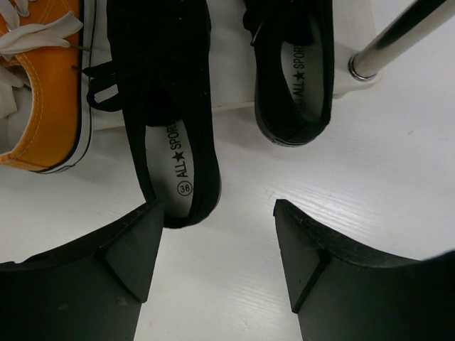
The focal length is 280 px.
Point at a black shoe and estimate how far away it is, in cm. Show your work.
Pixel: (293, 72)
Edges: (257, 73), (333, 73)
Size in pixels = 333 - 257 = 76 px
Physical size ≈ 6.2 cm
Depth = focal length × physical size / size in pixels = 280 × 6.2 / 76 = 22.8 cm
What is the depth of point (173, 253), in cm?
31.6
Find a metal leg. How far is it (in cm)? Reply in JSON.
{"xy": [425, 14], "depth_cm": 17.8}
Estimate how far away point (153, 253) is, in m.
0.131
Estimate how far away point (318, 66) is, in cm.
23.6
